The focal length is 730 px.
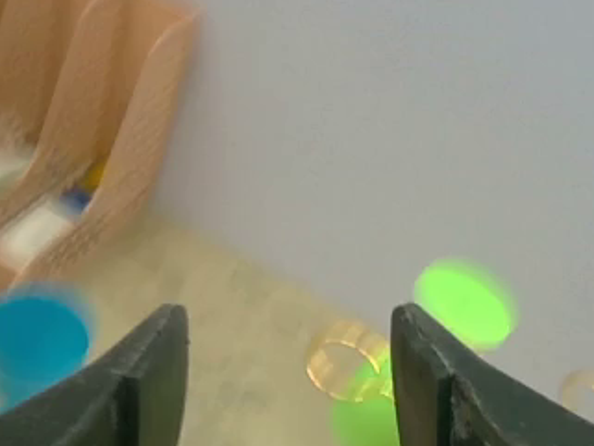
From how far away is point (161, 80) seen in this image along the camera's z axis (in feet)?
2.469

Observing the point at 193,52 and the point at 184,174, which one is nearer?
the point at 193,52

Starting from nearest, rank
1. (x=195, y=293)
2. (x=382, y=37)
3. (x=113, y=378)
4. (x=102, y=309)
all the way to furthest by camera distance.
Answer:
(x=113, y=378) < (x=382, y=37) < (x=102, y=309) < (x=195, y=293)

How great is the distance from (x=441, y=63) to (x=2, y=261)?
18.51 inches

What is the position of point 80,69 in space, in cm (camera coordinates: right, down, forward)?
(-22.3, -15.8, 74.9)

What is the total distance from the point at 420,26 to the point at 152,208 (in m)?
0.412

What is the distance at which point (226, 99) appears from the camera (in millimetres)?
833

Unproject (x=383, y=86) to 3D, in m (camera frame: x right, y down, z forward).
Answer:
(0.090, -0.141, 0.755)

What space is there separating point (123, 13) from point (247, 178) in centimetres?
23.4

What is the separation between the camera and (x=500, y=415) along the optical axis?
3.43 inches

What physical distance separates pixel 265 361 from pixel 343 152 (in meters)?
0.249

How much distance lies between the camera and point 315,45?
2.499ft

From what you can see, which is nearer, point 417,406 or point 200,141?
point 417,406

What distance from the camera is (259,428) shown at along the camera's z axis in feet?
2.442

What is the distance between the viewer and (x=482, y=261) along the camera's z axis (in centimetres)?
82.0

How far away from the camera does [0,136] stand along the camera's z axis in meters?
0.815

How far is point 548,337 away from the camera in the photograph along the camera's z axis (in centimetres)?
84.1

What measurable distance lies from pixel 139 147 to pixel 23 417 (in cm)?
71.2

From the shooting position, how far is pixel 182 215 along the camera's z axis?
94.6 centimetres

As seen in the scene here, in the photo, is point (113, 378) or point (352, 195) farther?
point (352, 195)

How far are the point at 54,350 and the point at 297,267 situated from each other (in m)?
0.384

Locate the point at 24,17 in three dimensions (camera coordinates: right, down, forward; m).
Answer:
(-0.282, -0.212, 0.752)

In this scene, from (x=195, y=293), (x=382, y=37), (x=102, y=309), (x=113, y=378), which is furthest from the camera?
(x=195, y=293)
